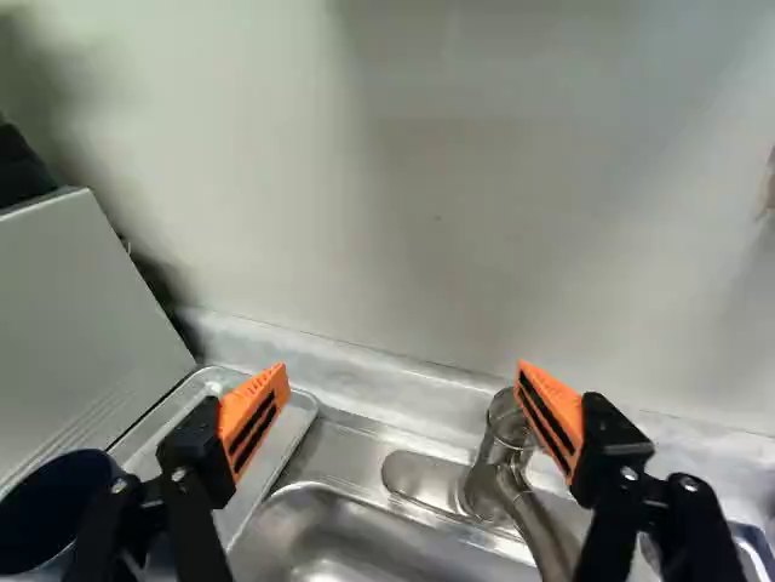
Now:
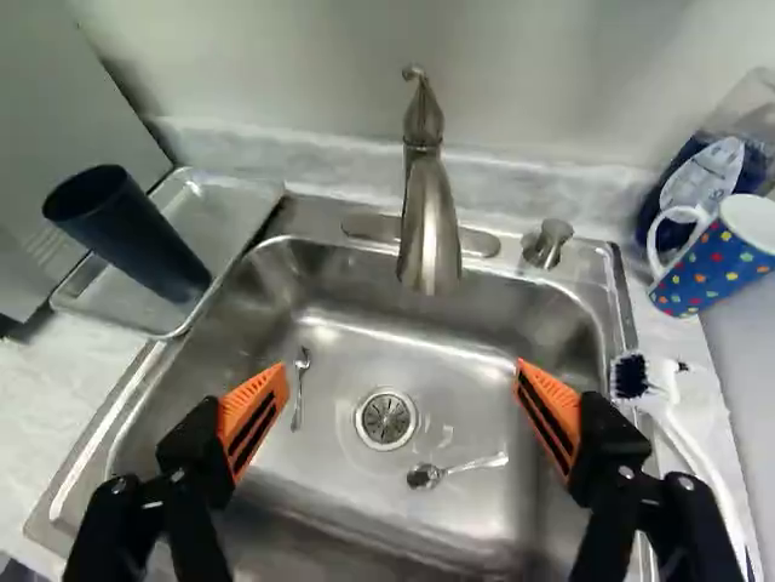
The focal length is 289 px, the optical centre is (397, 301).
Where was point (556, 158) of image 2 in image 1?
[668, 418]
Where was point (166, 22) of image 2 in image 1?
[221, 245]
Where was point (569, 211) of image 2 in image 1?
hidden
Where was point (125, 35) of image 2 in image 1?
[176, 247]
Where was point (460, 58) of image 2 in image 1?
[549, 319]
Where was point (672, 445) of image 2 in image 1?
out of view
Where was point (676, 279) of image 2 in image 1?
out of view
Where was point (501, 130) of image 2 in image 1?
[595, 383]
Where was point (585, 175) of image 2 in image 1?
[713, 448]
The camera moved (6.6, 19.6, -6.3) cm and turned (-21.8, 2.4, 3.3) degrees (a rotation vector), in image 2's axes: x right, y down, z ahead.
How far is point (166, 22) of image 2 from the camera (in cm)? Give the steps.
Same point in image 1: (221, 245)
Lens distortion: too large to triangulate
Depth by eye ~ 39.1 cm
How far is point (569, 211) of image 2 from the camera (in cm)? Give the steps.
Same point in image 1: hidden, so can't triangulate
Depth by eye ~ 45.8 cm
